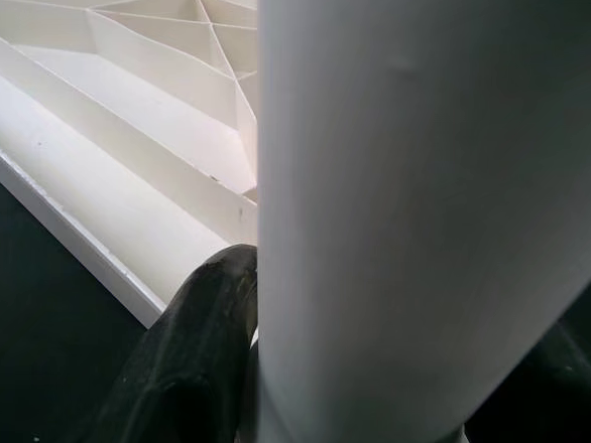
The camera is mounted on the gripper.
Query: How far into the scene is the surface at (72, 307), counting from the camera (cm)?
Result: 15.2 cm
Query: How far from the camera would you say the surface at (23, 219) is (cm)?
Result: 18.2 cm
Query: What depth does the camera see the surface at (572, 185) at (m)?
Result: 0.045 m
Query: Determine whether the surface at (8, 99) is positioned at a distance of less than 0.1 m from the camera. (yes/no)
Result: no
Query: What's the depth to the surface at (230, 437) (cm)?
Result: 6.1 cm
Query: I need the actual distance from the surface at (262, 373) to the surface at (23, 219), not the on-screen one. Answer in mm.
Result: 167 mm
